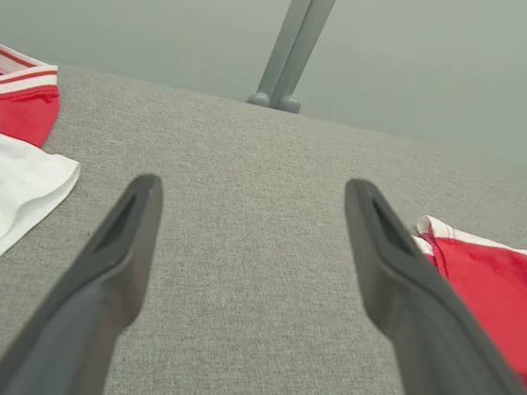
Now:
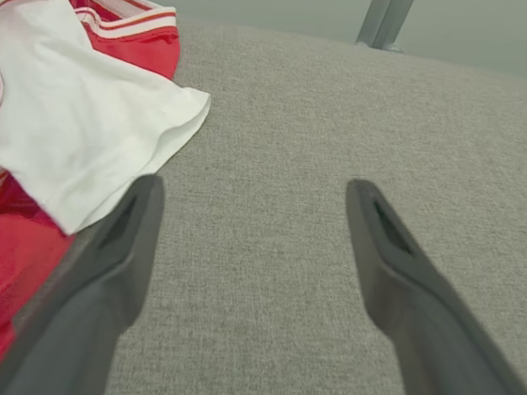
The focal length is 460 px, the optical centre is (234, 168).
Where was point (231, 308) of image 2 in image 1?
hidden
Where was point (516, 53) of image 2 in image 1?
[400, 108]
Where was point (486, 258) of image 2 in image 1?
[334, 324]
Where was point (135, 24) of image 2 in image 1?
[11, 82]
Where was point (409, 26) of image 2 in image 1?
[306, 80]
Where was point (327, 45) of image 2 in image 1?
[215, 105]
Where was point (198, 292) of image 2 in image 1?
hidden
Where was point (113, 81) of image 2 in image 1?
out of view
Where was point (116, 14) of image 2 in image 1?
out of view
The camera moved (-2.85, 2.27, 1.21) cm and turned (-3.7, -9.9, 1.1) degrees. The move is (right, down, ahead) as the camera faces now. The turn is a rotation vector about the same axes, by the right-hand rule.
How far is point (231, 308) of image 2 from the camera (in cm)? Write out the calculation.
Match in image 1: hidden, so can't triangulate
Depth ≈ 18.5 cm
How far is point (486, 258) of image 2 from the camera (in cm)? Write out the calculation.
Match in image 1: (334, 324)
Lens distortion: small
With the camera's turn undone = (334, 324) rotated by (3.7, 9.9, -1.1) degrees = (421, 296)
Disparity in x = 421 − 486 = -65 px
Pixels from centre = 421 − 234 = 187 px
Depth = (focal length × move right − pixels from centre × move ahead) / disparity = (460 × (-2.85) − 187 × 1.21) / (-65) = (-1311 − 226.27) / (-65) = -1537.27 / (-65) = 23.7 cm
